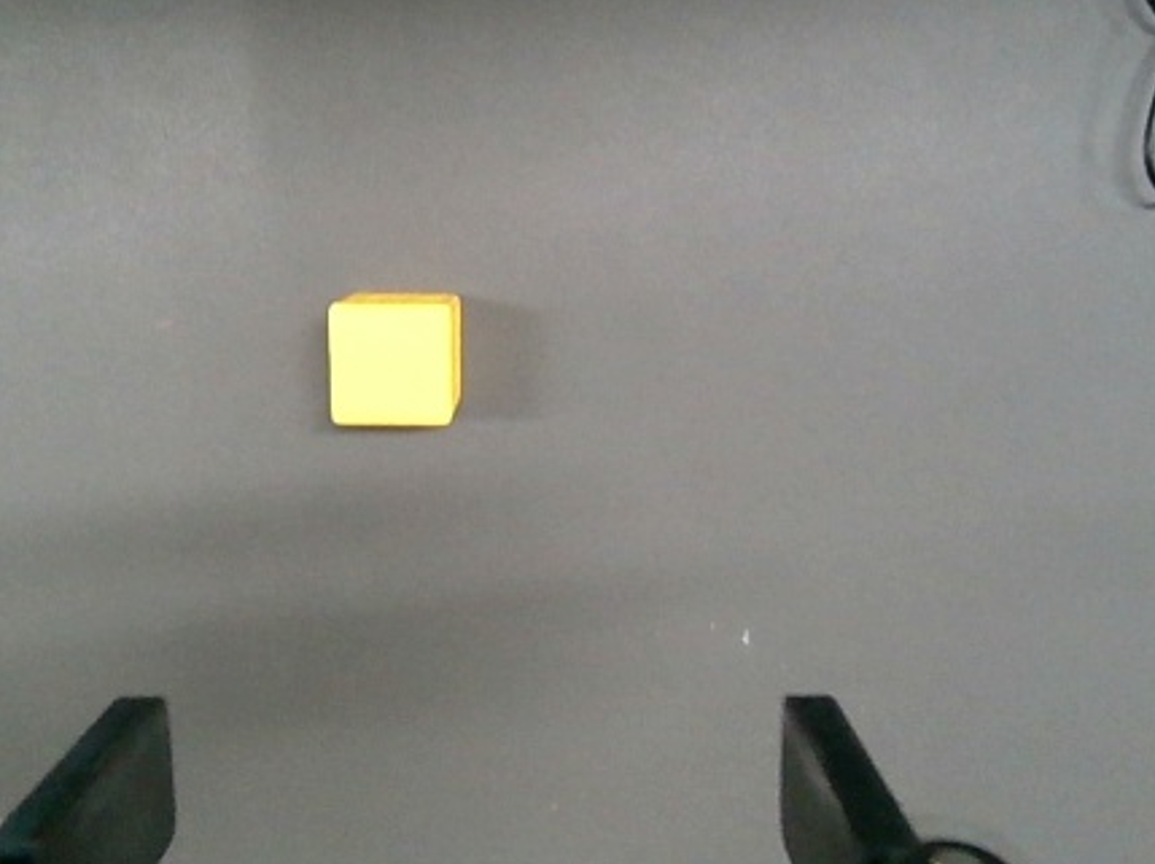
> Does a 2 cm opening suffice to grasp the block across its width?
No.
> From the camera, how far is the block?
42.9 cm.
